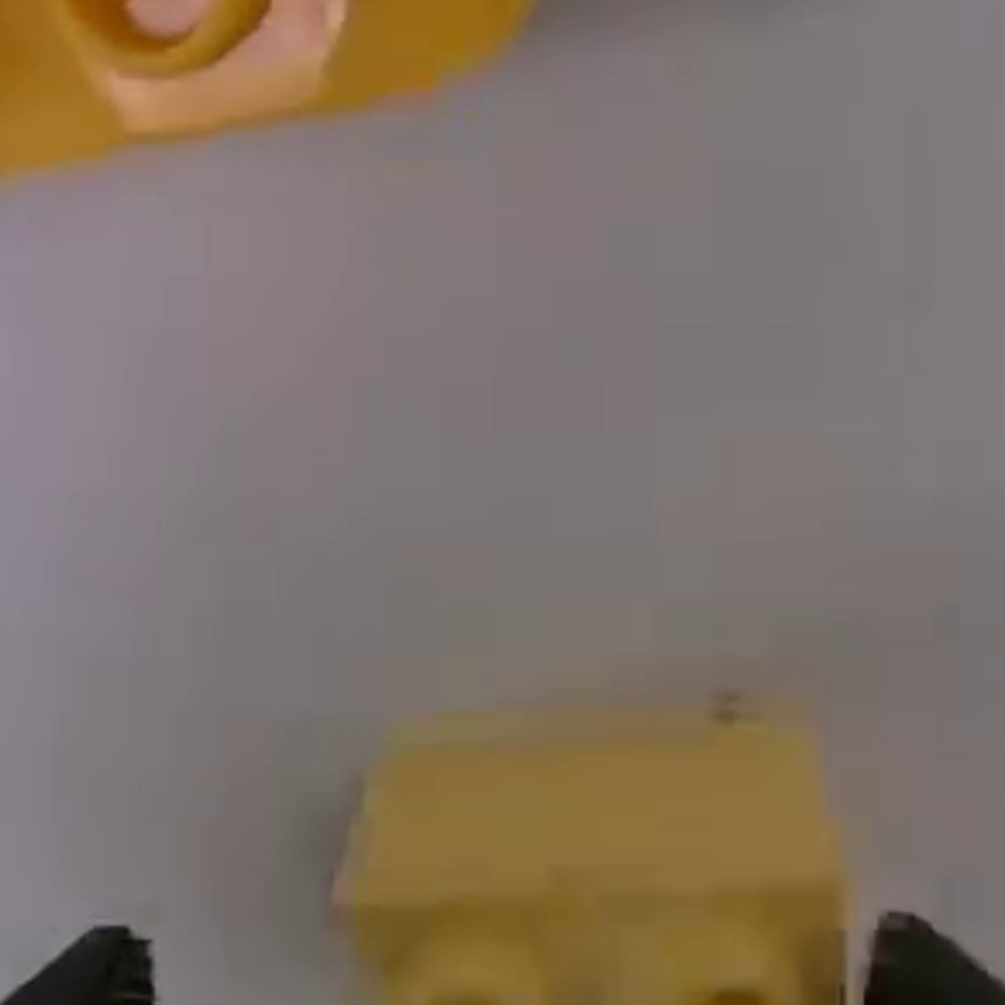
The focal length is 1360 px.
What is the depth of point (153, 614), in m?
0.099
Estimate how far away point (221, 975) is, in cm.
11.2
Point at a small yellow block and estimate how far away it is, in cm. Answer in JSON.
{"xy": [600, 855], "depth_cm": 8.5}
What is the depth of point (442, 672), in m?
0.100
